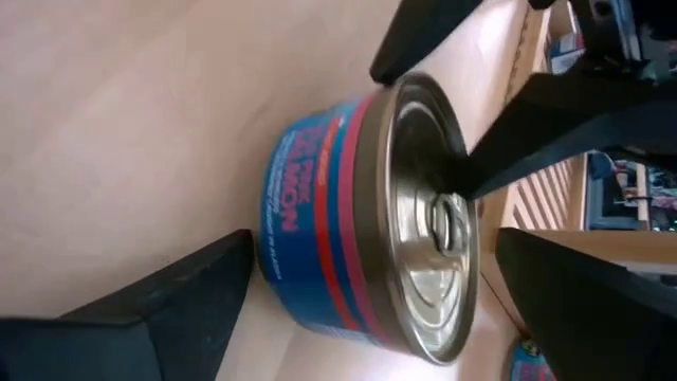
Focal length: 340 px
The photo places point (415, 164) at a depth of ten centimetres.
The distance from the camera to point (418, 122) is eleven centimetres.
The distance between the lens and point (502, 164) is eleven centimetres.
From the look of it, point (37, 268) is seven centimetres from the camera.
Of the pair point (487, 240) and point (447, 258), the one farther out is point (487, 240).
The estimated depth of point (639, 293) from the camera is six centimetres.
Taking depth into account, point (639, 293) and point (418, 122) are seven centimetres apart.
